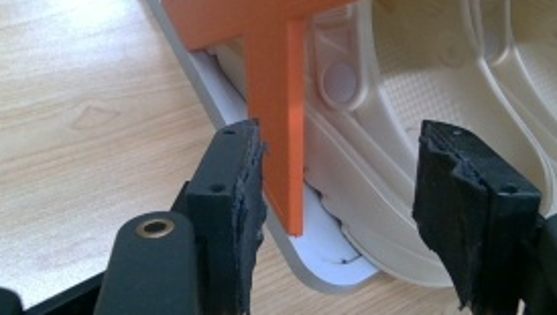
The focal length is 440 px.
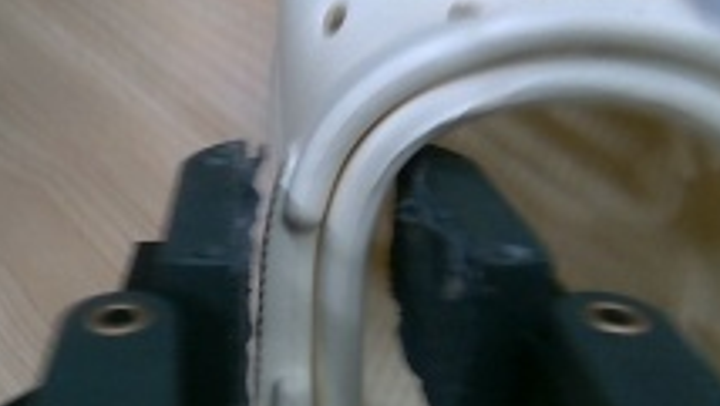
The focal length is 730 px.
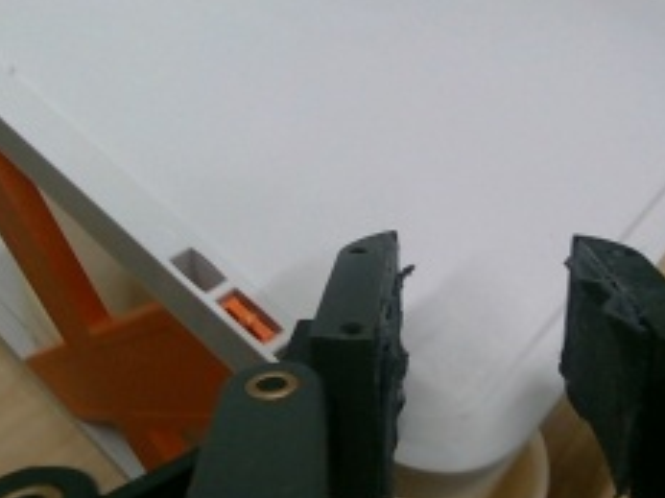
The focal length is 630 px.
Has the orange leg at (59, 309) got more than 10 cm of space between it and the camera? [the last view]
yes
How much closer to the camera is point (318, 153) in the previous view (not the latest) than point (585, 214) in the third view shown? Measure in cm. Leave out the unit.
5.6
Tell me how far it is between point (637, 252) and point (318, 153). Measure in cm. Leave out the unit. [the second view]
6.9
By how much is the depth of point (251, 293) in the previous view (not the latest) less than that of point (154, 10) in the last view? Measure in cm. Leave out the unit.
9.4
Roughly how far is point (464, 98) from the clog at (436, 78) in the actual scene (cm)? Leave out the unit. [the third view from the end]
1.8
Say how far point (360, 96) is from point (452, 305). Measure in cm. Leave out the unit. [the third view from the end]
11.8
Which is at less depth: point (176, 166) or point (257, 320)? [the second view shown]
point (257, 320)
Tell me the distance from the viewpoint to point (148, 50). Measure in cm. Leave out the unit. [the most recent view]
16.2
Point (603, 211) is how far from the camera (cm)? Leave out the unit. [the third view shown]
14.3
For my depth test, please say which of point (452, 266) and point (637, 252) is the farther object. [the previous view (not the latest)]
point (637, 252)
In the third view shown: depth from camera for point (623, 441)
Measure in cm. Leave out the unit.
7.0
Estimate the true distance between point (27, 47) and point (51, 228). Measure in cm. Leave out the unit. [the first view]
9.3
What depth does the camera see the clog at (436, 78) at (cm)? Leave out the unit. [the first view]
21.9
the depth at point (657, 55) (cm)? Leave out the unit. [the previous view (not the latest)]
9.0
